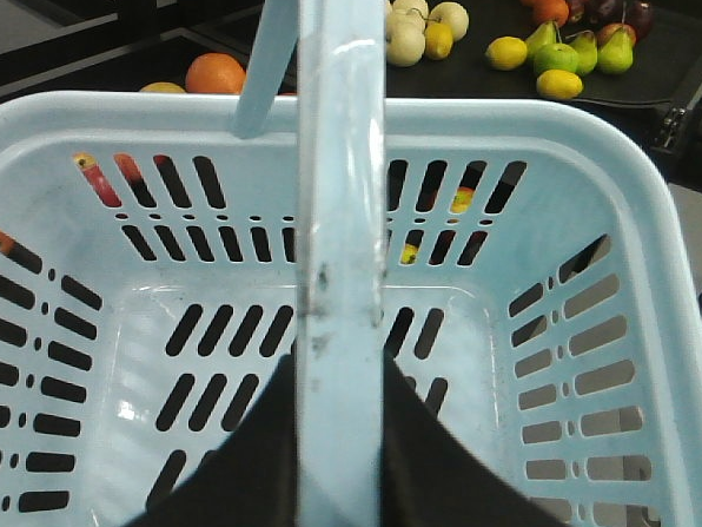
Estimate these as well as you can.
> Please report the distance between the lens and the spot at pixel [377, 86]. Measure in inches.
4 in
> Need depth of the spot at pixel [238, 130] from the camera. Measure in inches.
9 in
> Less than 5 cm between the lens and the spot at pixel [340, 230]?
no
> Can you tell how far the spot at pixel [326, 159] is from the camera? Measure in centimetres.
9 cm
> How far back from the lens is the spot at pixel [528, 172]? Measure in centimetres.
25 cm
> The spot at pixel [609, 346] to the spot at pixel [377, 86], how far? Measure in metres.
0.18 m
